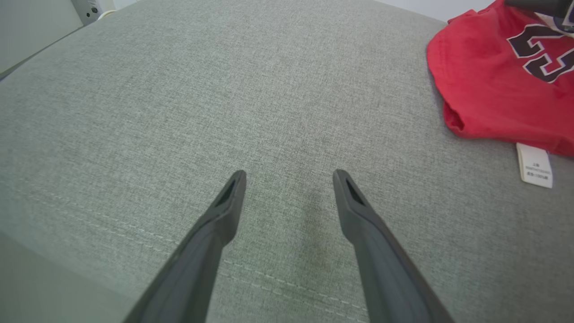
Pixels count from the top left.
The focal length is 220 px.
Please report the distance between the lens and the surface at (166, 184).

around 13.2 centimeters

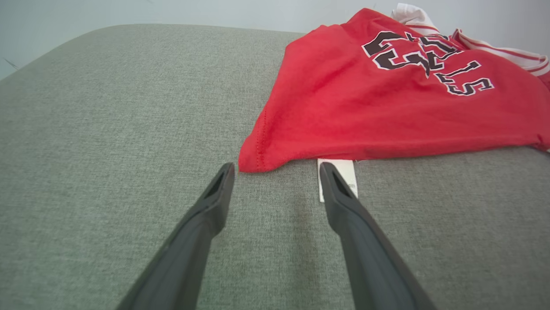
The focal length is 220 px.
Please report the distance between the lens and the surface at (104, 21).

around 49.6 centimeters

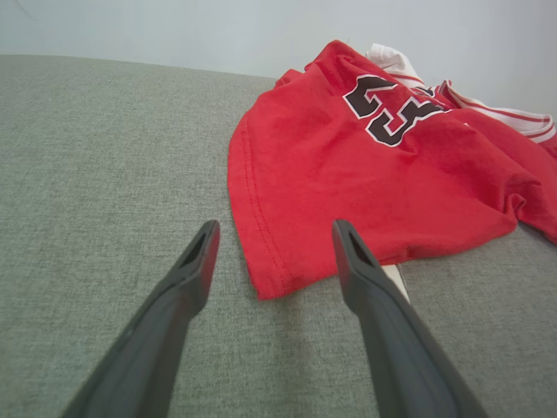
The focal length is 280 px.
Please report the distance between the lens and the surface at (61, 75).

around 26.2 centimeters

